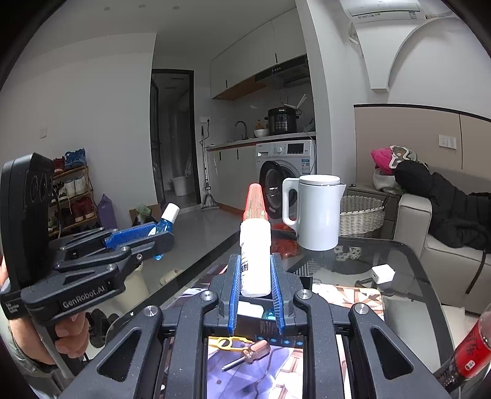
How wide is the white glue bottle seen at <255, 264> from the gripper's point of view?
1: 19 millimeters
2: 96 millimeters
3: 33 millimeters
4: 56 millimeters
1: 19 millimeters
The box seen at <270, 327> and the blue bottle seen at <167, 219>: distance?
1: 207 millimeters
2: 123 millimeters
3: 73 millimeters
1: 207 millimeters
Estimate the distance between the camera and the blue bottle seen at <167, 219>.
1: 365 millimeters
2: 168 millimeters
2: 168 millimeters
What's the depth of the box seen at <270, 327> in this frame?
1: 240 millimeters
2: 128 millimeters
1: 240 millimeters
